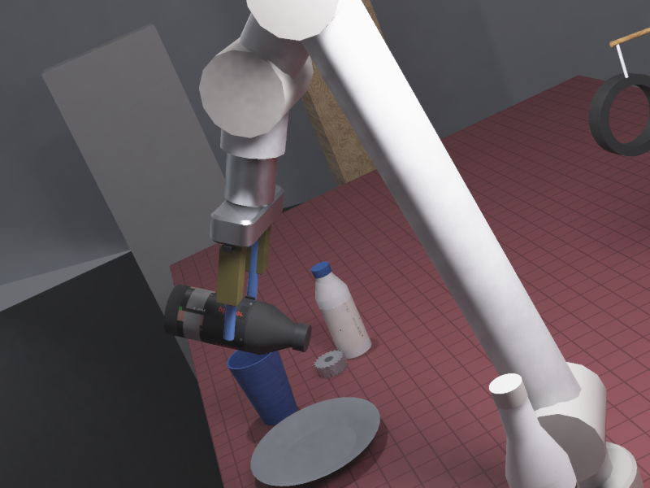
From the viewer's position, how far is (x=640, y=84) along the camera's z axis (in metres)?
1.17

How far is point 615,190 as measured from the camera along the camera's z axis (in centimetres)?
171.0

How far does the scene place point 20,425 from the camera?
3967 mm

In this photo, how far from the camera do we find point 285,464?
131.0 cm

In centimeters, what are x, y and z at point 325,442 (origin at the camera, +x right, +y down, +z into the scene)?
(0.1, 27.3, 132.1)

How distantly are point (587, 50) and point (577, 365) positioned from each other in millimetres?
3692

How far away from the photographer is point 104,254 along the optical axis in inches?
228.08

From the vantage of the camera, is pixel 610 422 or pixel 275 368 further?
pixel 275 368

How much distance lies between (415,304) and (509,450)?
29.49 inches

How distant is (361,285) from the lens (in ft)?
5.81

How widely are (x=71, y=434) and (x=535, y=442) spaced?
3119mm

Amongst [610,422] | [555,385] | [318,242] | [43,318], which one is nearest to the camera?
[555,385]

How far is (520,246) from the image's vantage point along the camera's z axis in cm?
165.3

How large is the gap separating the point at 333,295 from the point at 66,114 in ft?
6.28

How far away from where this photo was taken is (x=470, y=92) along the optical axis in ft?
15.34

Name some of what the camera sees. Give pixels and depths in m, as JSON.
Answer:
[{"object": "plate", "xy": [315, 442], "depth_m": 1.331}, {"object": "cup", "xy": [264, 384], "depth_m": 1.392}]

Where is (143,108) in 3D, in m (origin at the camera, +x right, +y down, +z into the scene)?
(-0.601, -0.448, 3.173)

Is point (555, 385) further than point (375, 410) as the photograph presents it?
No
